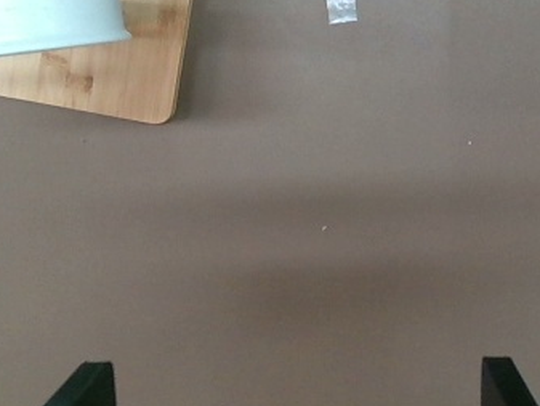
Input: closer one? the spot at pixel (x=100, y=304) / the spot at pixel (x=0, y=18)
Output: the spot at pixel (x=0, y=18)
Input: how far away is the spot at pixel (x=303, y=209) from the camera in this shot
In centimeters, please.
Output: It's 55.0 cm away.
Input: Guess how far the spot at pixel (x=93, y=98) is from the lens. In centimeters, please.
Output: Maybe 54.1 cm.
